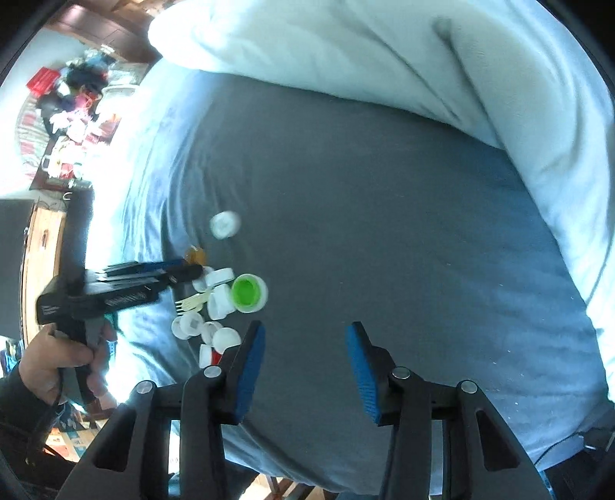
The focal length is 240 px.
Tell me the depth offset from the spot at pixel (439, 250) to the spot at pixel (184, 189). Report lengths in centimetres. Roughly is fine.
The spot at pixel (184, 189) is farther by 15cm.
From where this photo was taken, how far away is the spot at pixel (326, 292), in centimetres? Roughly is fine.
Maybe 21cm.
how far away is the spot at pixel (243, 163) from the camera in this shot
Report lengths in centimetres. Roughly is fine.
Maybe 27cm.
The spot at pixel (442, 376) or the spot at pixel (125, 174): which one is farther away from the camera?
I think the spot at pixel (125, 174).
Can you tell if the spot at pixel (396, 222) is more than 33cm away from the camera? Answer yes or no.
No
